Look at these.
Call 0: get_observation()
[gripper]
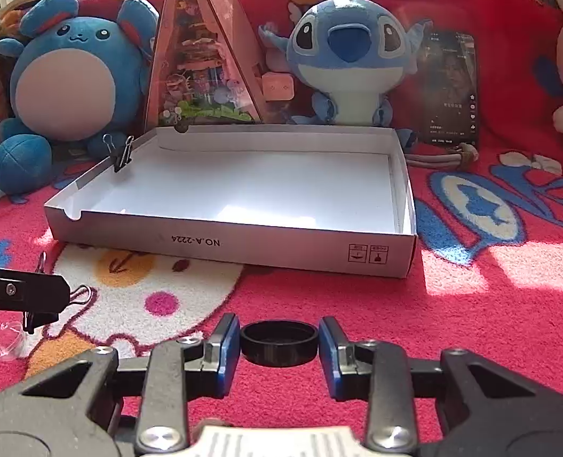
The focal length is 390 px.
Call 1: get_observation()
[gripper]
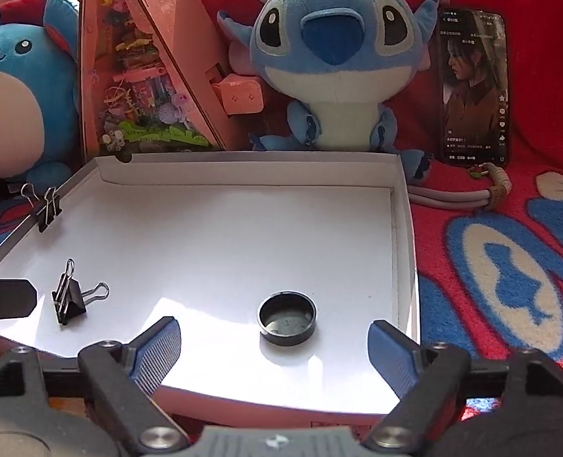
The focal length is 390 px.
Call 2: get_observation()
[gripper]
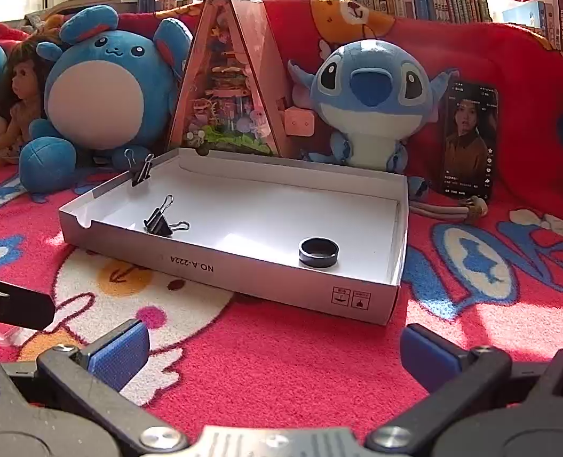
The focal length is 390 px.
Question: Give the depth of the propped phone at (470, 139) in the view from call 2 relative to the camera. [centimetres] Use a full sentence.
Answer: The estimated depth of the propped phone at (470, 139) in the view from call 2 from the camera is 47.5 centimetres.

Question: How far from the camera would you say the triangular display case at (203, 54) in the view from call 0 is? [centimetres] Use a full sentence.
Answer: The triangular display case at (203, 54) in the view from call 0 sits 44.9 centimetres from the camera.

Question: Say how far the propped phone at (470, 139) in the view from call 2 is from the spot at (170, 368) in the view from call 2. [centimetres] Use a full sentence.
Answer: The Euclidean distance from the propped phone at (470, 139) in the view from call 2 to the spot at (170, 368) in the view from call 2 measures 45.1 centimetres.

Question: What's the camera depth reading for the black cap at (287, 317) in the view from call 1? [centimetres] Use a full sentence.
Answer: The image puts the black cap at (287, 317) in the view from call 1 at a depth of 22.3 centimetres.

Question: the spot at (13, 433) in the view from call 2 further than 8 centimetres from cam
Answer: no

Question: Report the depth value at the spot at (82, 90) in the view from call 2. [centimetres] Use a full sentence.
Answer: The range from the camera to the spot at (82, 90) in the view from call 2 is 46.0 centimetres.

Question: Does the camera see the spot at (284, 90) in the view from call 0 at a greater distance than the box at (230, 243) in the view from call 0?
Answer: yes

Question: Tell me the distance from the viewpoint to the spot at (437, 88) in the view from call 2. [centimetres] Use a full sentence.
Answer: The distance from the camera to the spot at (437, 88) in the view from call 2 is 46.7 centimetres.

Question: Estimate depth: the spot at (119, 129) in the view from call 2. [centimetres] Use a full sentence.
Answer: The depth of the spot at (119, 129) in the view from call 2 is 49.2 centimetres.

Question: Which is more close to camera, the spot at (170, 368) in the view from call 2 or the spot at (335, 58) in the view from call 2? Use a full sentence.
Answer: Between the spot at (170, 368) in the view from call 2 and the spot at (335, 58) in the view from call 2, the one that comes first in depth is the spot at (170, 368) in the view from call 2.

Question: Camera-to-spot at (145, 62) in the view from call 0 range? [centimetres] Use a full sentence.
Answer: The camera is separated from the spot at (145, 62) in the view from call 0 by 47.6 centimetres.

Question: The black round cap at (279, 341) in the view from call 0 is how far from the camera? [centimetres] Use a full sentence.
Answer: The black round cap at (279, 341) in the view from call 0 sits 13.4 centimetres from the camera.

